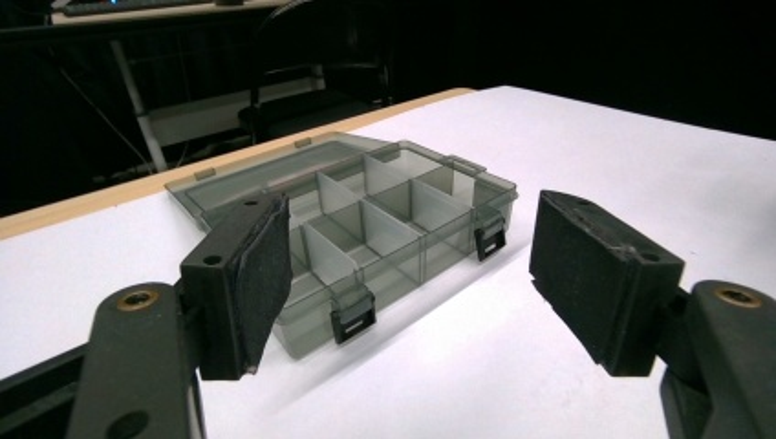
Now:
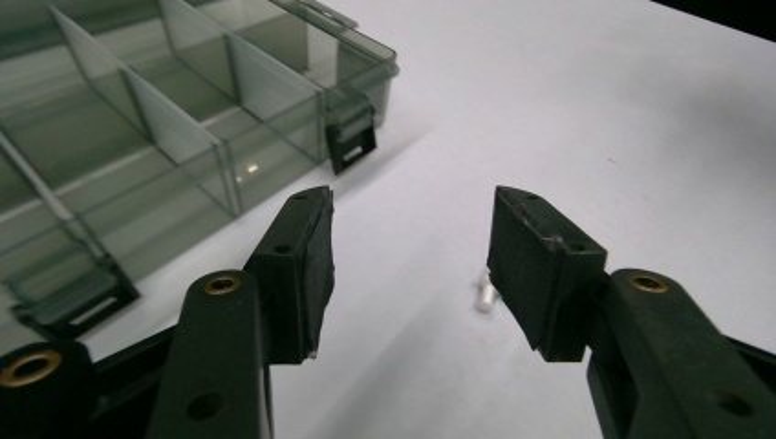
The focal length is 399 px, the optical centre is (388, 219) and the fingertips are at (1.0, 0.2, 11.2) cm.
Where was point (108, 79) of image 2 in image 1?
[352, 205]
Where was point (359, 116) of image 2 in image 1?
[495, 223]
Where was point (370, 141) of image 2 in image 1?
[501, 240]
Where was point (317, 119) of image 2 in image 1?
[469, 225]
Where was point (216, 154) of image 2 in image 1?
[419, 242]
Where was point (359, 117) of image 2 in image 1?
[495, 224]
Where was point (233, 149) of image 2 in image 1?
[427, 239]
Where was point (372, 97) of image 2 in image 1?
[502, 212]
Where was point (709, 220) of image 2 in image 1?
out of view
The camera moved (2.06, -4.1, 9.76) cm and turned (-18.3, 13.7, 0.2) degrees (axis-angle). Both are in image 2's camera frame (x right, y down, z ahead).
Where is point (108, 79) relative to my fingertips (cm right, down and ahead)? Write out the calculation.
Same point in image 1: (352, 205)
Lens distortion: small
With the camera's turn undone = (352, 205) rotated by (18.3, -13.7, -0.2) degrees = (245, 66)
Disparity in x = 245 − 108 = 137 px
Pixels from centre = 245 − 388 = -143 px
Depth = (focal length × move right − pixels from centre × move ahead) ÷ disparity = (399 × 2.06 − (-143) × 9.76) ÷ 137 = (821.94 − (-1395.68)) ÷ 137 = 2217.62 ÷ 137 = 16.2 cm
Right of the camera ≈ -11.5 cm
Down from the camera ≈ -5.8 cm
Offset = (right, down, depth) − fingertips = (-11.5, -5.8, 16.2) − (1.0, 0.2, 11.2) = (-12.5, -6.0, 5.0) cm
Between the fingers? no
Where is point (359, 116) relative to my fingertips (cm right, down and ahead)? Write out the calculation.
Same point in image 1: (495, 223)
Lens distortion: small
With the camera's turn undone = (495, 223) rotated by (18.3, -13.7, -0.2) degrees = (399, 93)
Disparity in x = 399 − 359 = 40 px
Pixels from centre = 399 − 388 = 11 px
Depth = (focal length × move right − pixels from centre × move ahead) ÷ disparity = (399 × 2.06 − 11 × 9.76) ÷ 40 = (821.94 − 107.36) ÷ 40 = 714.58 ÷ 40 = 17.9 cm
Right of the camera = (x − centre x) × depth ÷ focal length = (359 − 388) × 17.9 ÷ 399 = -1.3 cm
Down from the camera = (y − centre y) × depth ÷ focal length = (116 − 219) × 17.9 ÷ 399 = -4.6 cm
Offset = (right, down, depth) − fingertips = (-1.3, -4.6, 17.9) − (1.0, 0.2, 11.2) = (-2.3, -4.8, 6.7) cm
Between the fingers? no
